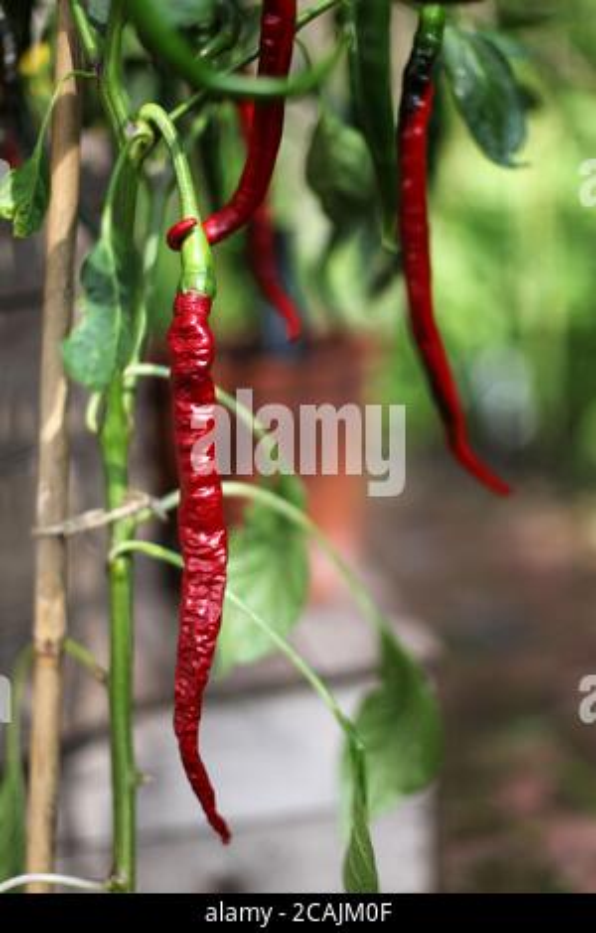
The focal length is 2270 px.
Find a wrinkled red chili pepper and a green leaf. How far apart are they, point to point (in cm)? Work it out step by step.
Wrinkled red chili pepper: pixel (197, 525), depth ≈ 47.8 cm
Green leaf: pixel (265, 580), depth ≈ 60.7 cm
Difference across the image ≈ 2.2 cm
Depth difference = 60.7 − 47.8 = 12.9 cm
Distance = √(difference across the image² + depth difference²) = √(2.2² + 12.9²) = 13.1 cm
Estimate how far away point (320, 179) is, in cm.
59.0
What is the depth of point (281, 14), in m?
0.47
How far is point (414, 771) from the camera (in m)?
0.61
